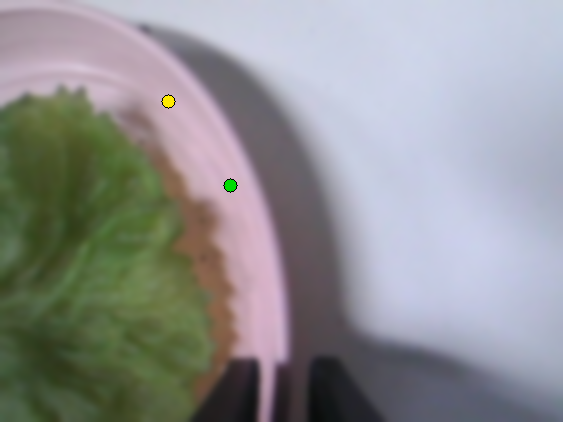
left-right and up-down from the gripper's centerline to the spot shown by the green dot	Left: 1.5 cm / up: 3.3 cm
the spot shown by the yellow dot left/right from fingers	Left: 3.4 cm
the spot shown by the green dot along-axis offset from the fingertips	5.4 cm
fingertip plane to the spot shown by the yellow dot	7.2 cm
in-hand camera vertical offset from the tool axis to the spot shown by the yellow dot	Up: 5.4 cm
